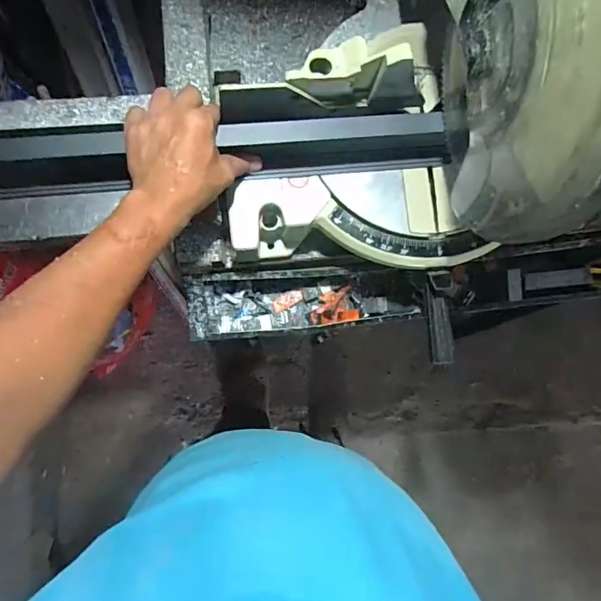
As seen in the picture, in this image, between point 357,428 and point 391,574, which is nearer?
point 391,574

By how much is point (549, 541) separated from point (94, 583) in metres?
1.54

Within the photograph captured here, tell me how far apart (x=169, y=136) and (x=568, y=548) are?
1.61 meters

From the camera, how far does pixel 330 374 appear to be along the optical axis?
4.516 ft

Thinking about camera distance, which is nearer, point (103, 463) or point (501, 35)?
point (501, 35)

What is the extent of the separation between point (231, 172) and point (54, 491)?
1.22 metres

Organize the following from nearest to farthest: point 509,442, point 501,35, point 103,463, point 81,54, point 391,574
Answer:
point 391,574 → point 501,35 → point 81,54 → point 103,463 → point 509,442

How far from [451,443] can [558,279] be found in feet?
3.04

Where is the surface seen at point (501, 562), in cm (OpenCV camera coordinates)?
(59.0, 76.8, 136.1)

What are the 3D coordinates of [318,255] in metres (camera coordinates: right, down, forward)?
(0.023, -0.056, 0.577)

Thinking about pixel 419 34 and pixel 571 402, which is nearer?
pixel 419 34

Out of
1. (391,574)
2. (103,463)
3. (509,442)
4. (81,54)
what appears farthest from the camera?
(509,442)

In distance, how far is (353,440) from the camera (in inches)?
53.93

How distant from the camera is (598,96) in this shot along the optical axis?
9.99 inches

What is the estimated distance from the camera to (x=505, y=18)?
0.31 meters

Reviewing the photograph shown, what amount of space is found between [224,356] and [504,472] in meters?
0.92

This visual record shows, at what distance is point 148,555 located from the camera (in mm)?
285

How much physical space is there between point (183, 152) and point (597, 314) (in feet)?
4.85

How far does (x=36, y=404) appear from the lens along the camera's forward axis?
29.7 centimetres

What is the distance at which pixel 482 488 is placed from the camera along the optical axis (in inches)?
55.39

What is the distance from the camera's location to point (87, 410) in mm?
1296

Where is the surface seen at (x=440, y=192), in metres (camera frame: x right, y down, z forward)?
(0.158, -0.122, 0.523)

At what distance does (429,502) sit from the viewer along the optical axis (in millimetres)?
1354
